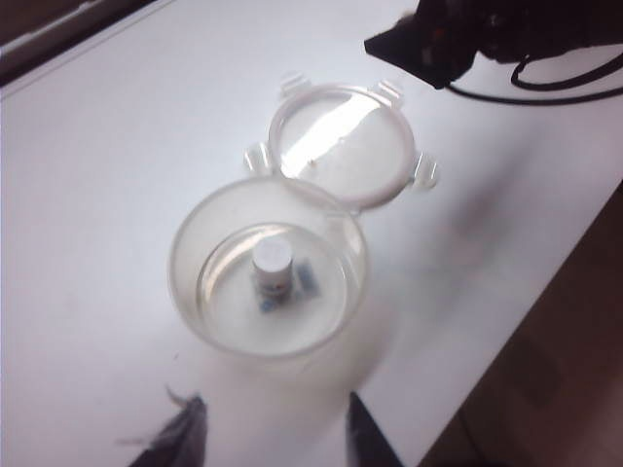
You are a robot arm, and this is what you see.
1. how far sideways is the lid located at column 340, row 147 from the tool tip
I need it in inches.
1.1 in to the right
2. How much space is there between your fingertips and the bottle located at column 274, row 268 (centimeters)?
about 25.1 cm
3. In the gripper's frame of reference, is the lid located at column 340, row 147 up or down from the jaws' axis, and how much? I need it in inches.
2.7 in down
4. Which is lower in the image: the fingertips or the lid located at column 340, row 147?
the fingertips
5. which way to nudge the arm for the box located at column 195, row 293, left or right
left
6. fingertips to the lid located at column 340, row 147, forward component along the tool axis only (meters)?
about 0.399 m
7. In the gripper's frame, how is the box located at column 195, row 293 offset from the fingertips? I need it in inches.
4.2 in to the left, 6.3 in down, 10.2 in forward
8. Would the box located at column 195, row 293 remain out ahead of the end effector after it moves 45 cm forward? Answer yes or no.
no
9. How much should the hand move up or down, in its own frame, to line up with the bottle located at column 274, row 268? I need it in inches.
4.4 in down
